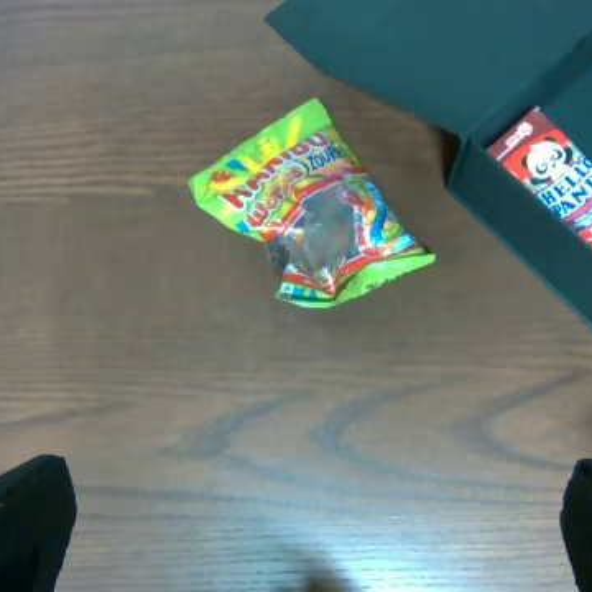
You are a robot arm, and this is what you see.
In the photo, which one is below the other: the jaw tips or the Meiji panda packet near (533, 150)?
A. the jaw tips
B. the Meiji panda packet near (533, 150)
A
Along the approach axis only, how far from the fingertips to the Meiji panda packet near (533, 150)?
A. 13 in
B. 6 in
A
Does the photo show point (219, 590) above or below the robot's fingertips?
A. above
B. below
B
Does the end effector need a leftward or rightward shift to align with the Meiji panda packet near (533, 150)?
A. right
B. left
A
